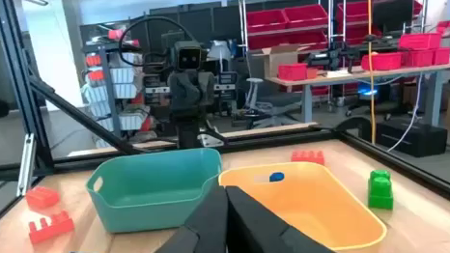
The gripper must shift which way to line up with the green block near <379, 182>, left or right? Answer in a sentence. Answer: To bring the tool in line with the green block near <379, 182>, nudge it right.
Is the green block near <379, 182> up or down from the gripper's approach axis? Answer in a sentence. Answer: For pointing at the green block near <379, 182>, the required vertical shift in the gripper's frame is down.
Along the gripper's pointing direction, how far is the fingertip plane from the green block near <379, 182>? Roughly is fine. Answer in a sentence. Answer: Along where the gripper points, the separation between its tips and the green block near <379, 182> is 12 inches.
